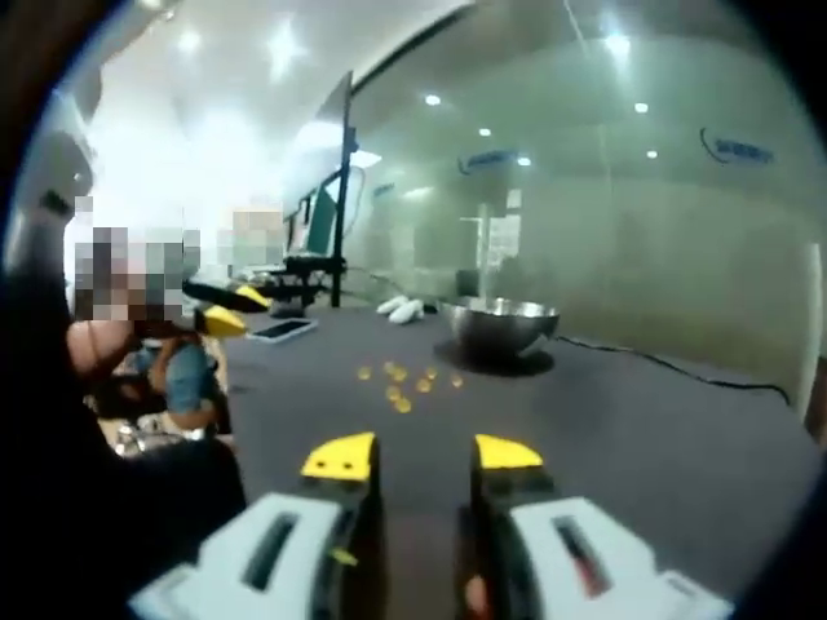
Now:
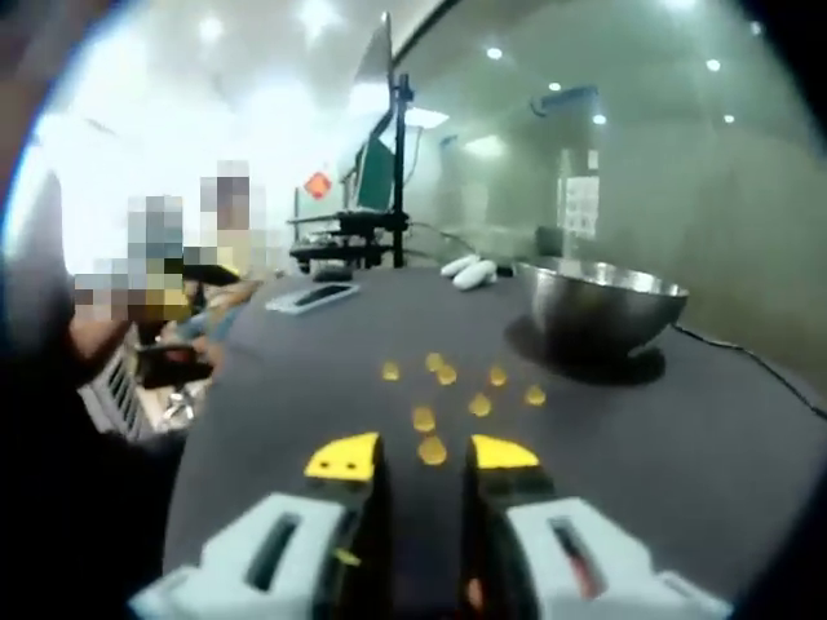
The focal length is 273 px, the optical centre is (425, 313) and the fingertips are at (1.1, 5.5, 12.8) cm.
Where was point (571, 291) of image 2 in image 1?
[477, 320]
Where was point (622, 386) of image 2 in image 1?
[519, 377]
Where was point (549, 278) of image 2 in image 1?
[462, 312]
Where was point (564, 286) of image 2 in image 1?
[472, 317]
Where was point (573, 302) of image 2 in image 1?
[476, 326]
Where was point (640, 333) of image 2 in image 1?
[526, 343]
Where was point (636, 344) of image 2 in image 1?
[522, 349]
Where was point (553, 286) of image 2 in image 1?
[465, 317]
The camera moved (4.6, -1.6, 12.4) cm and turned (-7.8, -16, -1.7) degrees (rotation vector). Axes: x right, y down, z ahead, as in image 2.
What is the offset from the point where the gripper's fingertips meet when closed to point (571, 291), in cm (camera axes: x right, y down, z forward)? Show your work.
Match in image 1: (477, 320)
Lens distortion: small
Without the rotation = (477, 320) rotated by (7.8, 16, 1.7) degrees = (564, 284)
Disparity in x = 564 - 571 = -7 px, too small to triangulate
Depth by eye ≈ 18.8 cm
Right of the camera ≈ 11.2 cm
Down from the camera ≈ -1.7 cm
Offset = (right, down, depth) - fingertips = (11.2, -1.7, 18.8) - (1.1, 5.5, 12.8) = (10.1, -7.2, 6.0) cm
Is that point where the fingertips would close? no
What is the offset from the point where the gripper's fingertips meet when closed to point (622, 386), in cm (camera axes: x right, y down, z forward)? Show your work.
Match in image 1: (519, 377)
Lens distortion: too large to triangulate
Depth by eye ≈ 19.6 cm
Right of the camera ≈ 18.0 cm
Down from the camera ≈ 6.8 cm
Offset = (right, down, depth) - fingertips = (18.0, 6.8, 19.6) - (1.1, 5.5, 12.8) = (16.9, 1.3, 6.8) cm
Is that point where the fingertips would close? no
